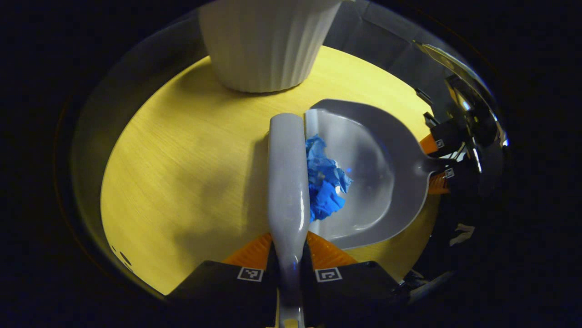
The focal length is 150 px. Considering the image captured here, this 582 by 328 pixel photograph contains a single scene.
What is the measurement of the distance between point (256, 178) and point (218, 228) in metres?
0.093

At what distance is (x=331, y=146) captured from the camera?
19.1 centimetres

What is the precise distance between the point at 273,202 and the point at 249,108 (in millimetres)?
172

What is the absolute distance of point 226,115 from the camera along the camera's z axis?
198mm

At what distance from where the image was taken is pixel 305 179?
0.126m

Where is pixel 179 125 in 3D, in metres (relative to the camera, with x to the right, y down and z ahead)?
(-0.190, -0.079, 0.187)

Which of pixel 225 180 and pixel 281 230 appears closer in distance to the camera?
pixel 281 230

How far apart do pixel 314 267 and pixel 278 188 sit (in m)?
0.075

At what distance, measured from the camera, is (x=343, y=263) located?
0.075 metres

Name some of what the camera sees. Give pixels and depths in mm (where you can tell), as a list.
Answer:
- white ribbed garbage bin [266,41]
- round yellow desktop [182,173]: 169 mm
- small grey broom [287,182]: 120 mm
- crumpled blue paper wad [325,182]
- grey dustpan [386,182]

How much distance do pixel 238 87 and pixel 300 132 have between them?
0.152 meters

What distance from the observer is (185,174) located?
0.556 ft

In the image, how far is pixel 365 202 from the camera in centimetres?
17.6

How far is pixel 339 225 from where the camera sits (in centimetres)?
16.4

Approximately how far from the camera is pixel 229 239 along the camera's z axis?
155 mm

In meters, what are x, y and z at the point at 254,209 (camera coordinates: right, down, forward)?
(-0.044, 0.060, 0.169)
